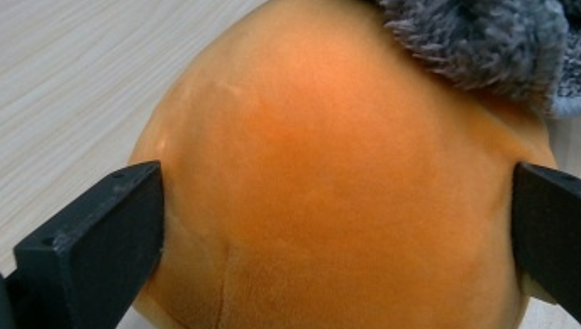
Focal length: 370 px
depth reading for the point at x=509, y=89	0.079 metres
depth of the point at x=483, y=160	0.081 metres
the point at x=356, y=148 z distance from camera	0.076 metres
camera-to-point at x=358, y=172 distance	0.076 metres
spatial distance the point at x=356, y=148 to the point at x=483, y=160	0.030 metres
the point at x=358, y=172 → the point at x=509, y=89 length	0.039 metres
